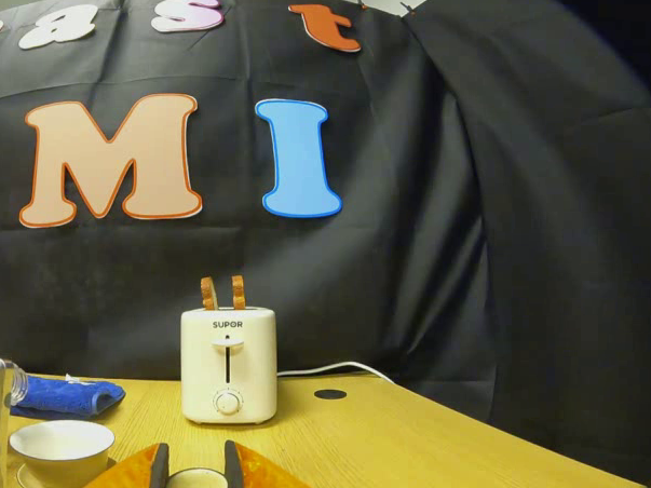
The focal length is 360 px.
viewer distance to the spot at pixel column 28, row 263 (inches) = 20.7
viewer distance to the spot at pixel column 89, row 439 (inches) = 7.2
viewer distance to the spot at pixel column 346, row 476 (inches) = 10.0
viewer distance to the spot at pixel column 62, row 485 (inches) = 5.5
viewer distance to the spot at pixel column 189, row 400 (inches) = 14.9
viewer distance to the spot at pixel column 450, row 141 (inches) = 31.4
